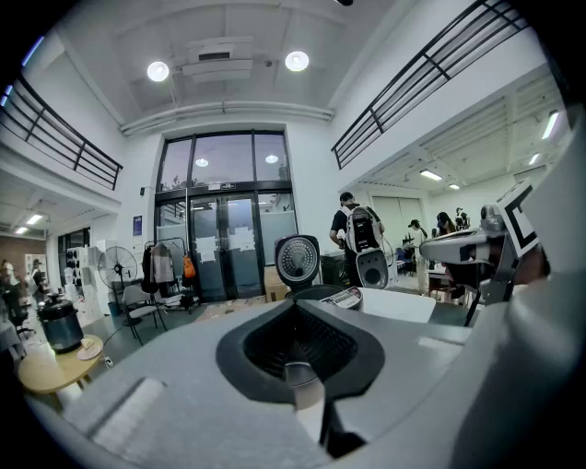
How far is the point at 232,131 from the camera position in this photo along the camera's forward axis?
3.12 m

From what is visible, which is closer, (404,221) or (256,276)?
(256,276)

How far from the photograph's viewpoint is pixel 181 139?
2.73 meters

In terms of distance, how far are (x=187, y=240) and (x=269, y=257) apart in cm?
188.7

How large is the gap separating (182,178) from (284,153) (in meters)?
2.69

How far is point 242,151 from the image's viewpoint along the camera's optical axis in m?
3.17

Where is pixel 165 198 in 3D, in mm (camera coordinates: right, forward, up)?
(-2987, 2517, 840)

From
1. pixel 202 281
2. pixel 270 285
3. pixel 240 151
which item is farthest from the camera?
pixel 240 151

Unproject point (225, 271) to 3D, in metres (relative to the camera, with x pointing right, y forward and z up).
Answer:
(-1.500, 2.857, -0.822)

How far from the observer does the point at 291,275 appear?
2.258ft

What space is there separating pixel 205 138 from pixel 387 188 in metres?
5.66

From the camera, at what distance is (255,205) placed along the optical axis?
3.15 meters

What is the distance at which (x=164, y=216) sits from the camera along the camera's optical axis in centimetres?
256.0

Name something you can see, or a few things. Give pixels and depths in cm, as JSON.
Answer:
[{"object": "cooker lid", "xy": [297, 262], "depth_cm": 70.7}]

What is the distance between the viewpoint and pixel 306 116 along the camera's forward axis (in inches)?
130.09

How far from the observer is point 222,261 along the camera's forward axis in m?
2.86

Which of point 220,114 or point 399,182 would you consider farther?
point 399,182

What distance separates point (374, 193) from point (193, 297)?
5.46m
